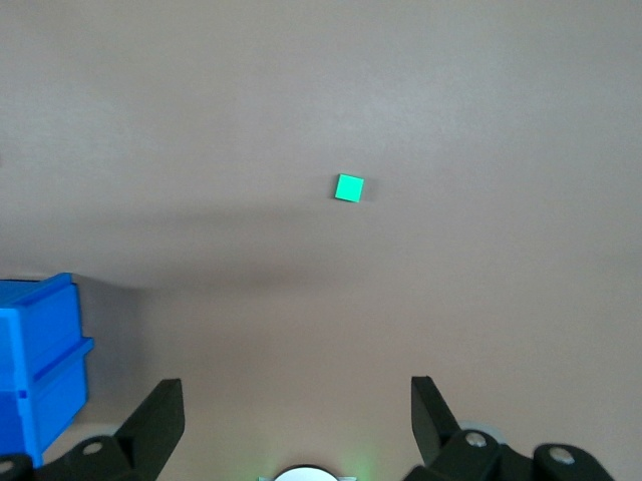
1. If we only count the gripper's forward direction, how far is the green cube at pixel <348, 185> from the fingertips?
42.8 centimetres
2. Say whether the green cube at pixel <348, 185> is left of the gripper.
No
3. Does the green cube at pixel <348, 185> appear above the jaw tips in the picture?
Yes
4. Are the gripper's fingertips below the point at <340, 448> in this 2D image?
No
